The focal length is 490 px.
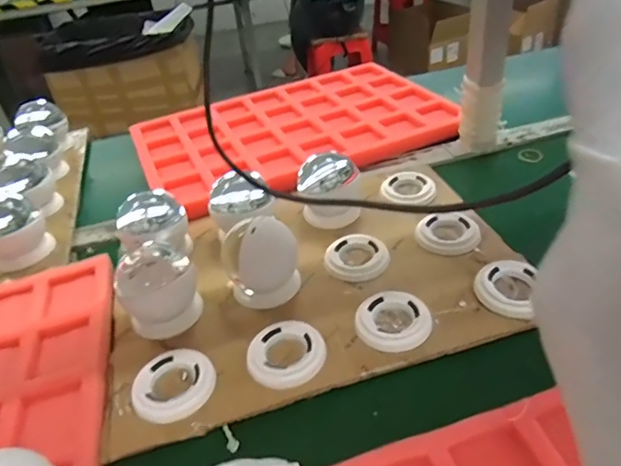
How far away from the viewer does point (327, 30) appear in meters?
2.314

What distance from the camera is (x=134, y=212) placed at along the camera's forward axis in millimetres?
534

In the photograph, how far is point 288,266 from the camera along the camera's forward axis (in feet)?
1.640

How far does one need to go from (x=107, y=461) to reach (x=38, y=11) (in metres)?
2.332

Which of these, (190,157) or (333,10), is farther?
(333,10)

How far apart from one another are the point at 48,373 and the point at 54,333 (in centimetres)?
5.2

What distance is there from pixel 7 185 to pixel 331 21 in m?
1.903

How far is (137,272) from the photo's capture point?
18.35 inches

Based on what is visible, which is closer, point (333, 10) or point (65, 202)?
point (65, 202)

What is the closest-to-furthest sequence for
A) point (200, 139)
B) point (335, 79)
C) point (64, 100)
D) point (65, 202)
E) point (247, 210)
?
1. point (247, 210)
2. point (65, 202)
3. point (200, 139)
4. point (335, 79)
5. point (64, 100)

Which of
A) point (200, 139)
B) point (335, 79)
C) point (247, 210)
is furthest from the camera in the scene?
point (335, 79)

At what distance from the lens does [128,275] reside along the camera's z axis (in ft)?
1.522

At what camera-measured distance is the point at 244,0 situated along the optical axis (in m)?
2.595

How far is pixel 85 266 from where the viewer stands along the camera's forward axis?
0.569m

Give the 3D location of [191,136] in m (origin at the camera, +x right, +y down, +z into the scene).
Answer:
(-0.197, -0.160, 0.815)

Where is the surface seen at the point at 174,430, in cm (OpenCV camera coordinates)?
(-11.3, 16.5, 41.0)

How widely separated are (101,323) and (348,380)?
259 mm

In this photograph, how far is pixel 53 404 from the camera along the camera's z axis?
431mm

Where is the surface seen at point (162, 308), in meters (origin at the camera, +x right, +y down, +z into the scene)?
(-0.144, 0.073, 0.480)

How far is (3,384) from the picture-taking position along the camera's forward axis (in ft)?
1.501

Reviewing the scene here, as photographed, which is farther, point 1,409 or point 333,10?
point 333,10

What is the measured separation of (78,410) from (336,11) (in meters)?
2.142

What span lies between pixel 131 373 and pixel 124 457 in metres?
0.078
